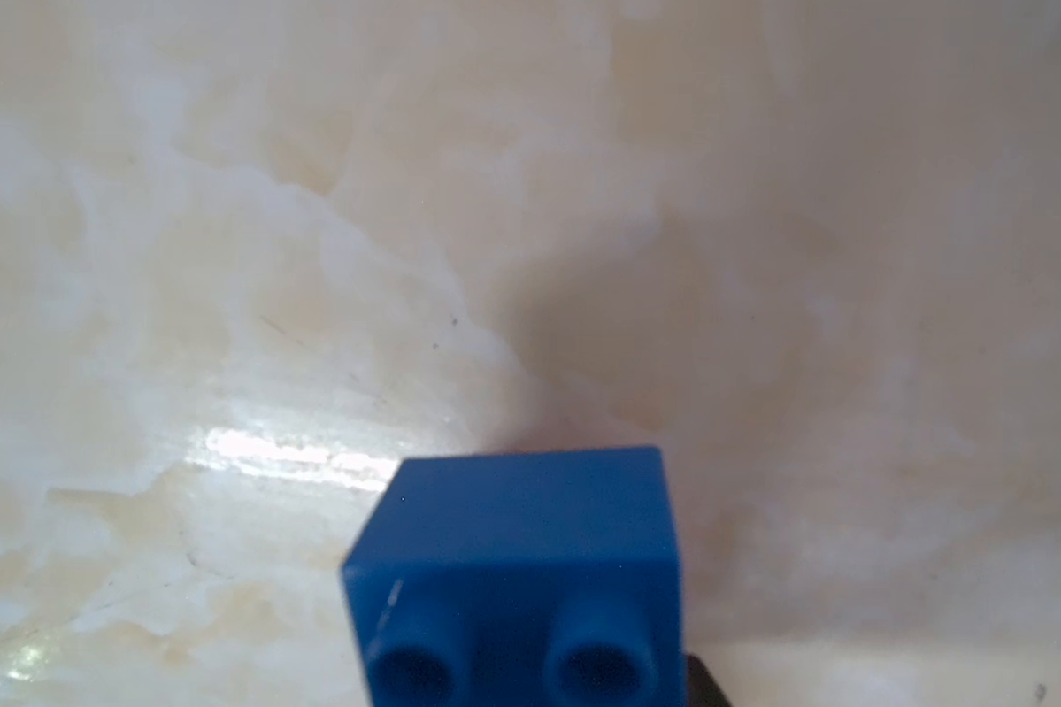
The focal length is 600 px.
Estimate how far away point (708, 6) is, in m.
0.07
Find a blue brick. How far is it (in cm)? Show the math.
Location: (511, 572)
Endpoints: (364, 666), (681, 649)
Size in pixels = √((681 − 364)² + (666 − 649)²) = 317 px
Actual size ≈ 3.0 cm
Distance = focal length × actual size / size in pixels = 600 × 3.0 / 317 = 5.7 cm
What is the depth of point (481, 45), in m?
0.08
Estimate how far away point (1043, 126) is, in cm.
7.6
